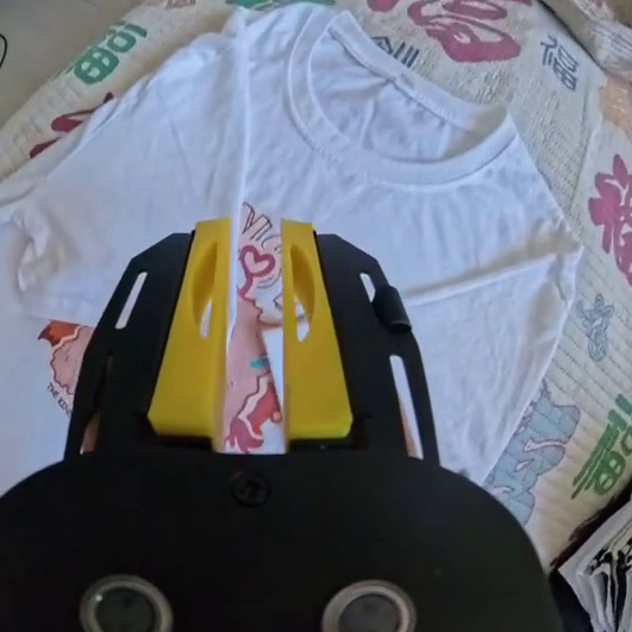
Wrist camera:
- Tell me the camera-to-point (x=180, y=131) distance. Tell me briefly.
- The camera sees point (x=180, y=131) at a depth of 21.5 centimeters.
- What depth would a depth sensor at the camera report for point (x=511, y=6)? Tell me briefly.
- From the viewpoint of this photo, point (x=511, y=6) is 24.2 centimeters away.
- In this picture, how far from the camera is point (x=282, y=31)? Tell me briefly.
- The range from the camera to point (x=282, y=31) is 22.4 centimeters.
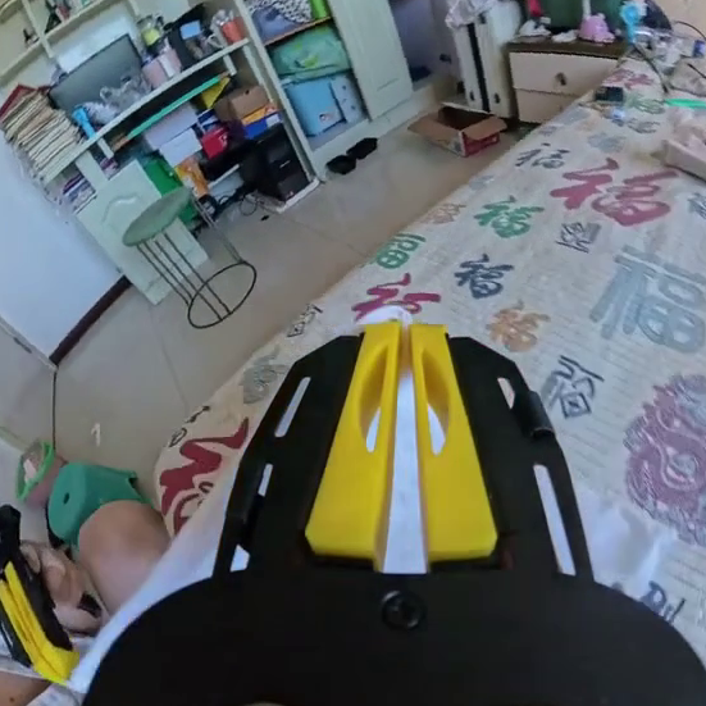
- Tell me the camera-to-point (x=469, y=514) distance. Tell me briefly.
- The camera sees point (x=469, y=514) at a depth of 6.2 centimeters.
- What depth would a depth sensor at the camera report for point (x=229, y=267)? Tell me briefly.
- From the viewpoint of this photo, point (x=229, y=267) is 162.9 centimeters away.
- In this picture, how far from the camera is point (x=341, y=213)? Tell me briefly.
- The range from the camera to point (x=341, y=213) is 153.8 centimeters.
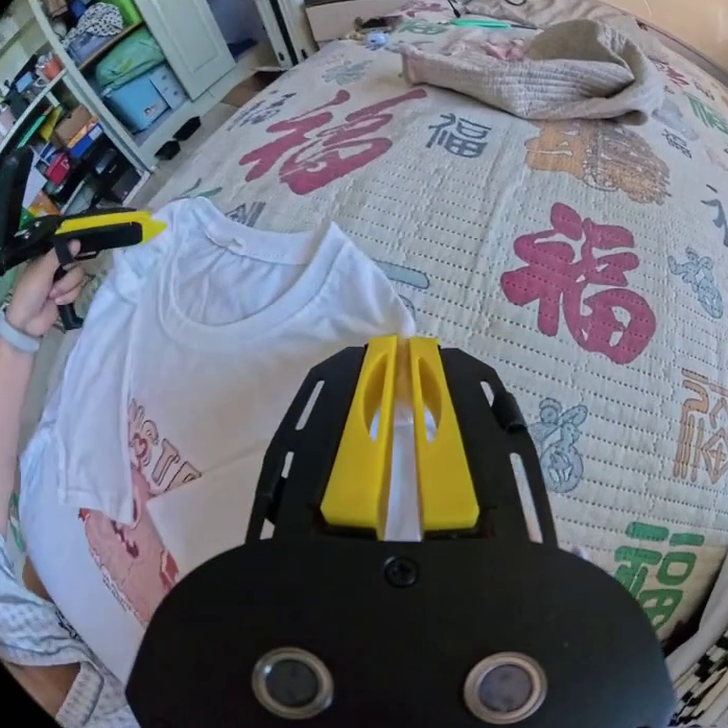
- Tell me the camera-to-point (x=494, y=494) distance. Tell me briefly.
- The camera sees point (x=494, y=494) at a depth of 6.0 centimeters.
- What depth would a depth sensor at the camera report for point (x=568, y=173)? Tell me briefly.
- From the viewpoint of this photo, point (x=568, y=173) is 18.2 centimeters away.
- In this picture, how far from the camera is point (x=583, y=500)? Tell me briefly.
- The range from the camera to point (x=583, y=500) is 12.8 centimeters.
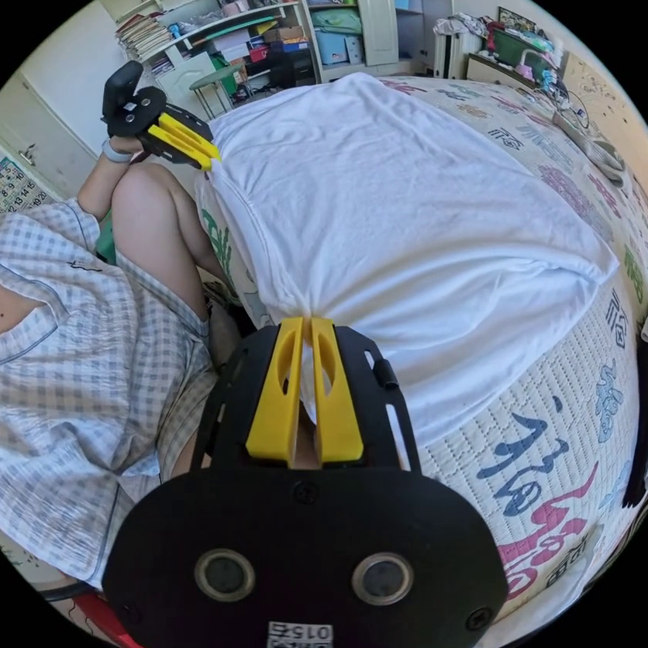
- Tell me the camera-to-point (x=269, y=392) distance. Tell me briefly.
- The camera sees point (x=269, y=392) at a depth of 7.5 centimeters.
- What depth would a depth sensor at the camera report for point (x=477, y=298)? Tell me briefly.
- From the viewpoint of this photo, point (x=477, y=298) is 13.5 centimeters away.
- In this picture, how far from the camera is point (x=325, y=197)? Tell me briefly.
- The range from the camera to point (x=325, y=197) is 17.8 centimeters.
